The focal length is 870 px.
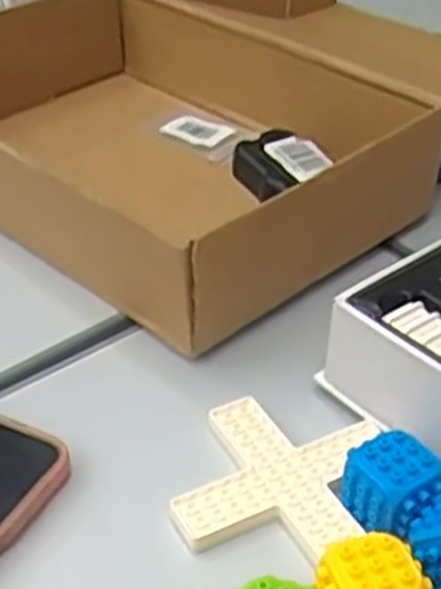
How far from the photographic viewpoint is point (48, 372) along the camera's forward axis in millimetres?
439

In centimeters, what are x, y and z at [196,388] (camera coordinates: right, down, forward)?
(-1.2, 4.7, 43.2)

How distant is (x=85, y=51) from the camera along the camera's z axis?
0.68 metres

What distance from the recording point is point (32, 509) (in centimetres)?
35.6

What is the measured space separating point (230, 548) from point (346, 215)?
19.6 cm

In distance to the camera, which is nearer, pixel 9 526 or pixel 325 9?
pixel 9 526

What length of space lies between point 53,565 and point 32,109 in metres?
0.42

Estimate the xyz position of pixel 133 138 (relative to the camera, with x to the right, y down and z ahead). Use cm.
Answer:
(-6.1, -10.8, 63.0)

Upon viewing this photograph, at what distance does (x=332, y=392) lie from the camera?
1.390 feet

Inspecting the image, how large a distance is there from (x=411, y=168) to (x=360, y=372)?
0.14m

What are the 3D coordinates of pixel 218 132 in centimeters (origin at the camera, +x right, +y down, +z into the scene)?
(-0.1, -10.9, 60.7)

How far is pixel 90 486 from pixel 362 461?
0.392 feet

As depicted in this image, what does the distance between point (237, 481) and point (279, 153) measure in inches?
9.75

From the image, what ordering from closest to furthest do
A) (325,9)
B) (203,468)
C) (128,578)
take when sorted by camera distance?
(128,578) → (203,468) → (325,9)

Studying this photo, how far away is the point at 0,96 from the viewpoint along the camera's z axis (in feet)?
2.21

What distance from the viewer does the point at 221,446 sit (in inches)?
15.62

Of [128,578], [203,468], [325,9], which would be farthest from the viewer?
[325,9]

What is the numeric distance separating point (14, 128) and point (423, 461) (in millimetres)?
424

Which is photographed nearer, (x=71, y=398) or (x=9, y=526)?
(x=9, y=526)

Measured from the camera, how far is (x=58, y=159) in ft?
1.98

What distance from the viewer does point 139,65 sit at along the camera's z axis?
2.329 ft

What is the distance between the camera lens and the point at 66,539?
0.35 meters
